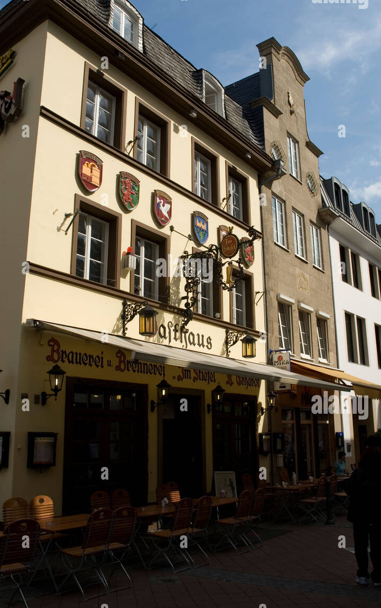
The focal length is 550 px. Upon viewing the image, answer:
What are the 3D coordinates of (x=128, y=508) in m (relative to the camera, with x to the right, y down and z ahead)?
(-0.79, 2.59, 6.95)

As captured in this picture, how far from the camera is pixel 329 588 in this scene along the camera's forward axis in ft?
21.1

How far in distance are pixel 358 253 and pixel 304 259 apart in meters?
5.69

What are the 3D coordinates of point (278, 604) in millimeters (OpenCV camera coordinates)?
(922, 3151, 5789)

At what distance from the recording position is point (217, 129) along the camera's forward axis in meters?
14.2

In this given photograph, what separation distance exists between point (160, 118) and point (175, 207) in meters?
2.12

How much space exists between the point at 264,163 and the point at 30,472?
11.3m

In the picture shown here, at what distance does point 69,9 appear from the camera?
400 inches

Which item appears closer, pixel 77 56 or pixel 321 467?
pixel 77 56

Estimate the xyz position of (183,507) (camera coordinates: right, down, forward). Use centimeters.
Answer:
(-10, 287, 775)

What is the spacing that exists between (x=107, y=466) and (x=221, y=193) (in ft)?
25.6

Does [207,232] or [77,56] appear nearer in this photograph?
[77,56]

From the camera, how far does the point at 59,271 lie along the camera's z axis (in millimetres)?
9232

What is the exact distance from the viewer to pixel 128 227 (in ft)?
36.0

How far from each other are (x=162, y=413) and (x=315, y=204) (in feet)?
37.5

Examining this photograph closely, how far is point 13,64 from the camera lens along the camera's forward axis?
10.6 meters

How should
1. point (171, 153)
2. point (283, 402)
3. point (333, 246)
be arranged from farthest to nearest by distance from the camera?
point (333, 246)
point (283, 402)
point (171, 153)

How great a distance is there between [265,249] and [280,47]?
26.8ft

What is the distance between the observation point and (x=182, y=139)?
43.4 ft

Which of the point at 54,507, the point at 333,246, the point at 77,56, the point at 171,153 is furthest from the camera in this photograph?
the point at 333,246

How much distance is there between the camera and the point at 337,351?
1913cm

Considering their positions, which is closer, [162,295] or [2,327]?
[2,327]

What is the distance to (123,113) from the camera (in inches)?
450
